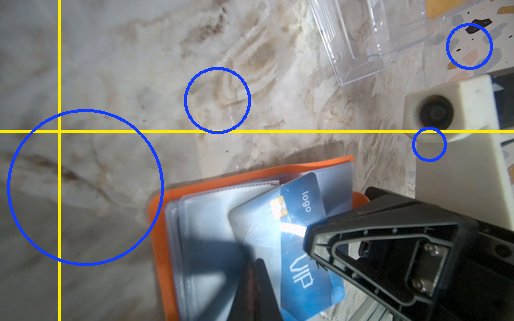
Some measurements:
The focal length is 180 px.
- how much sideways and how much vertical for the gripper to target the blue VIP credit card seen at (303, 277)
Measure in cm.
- right 3.0 cm, down 1.5 cm
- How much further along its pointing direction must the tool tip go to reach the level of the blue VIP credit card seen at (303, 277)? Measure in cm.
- 0.7 cm
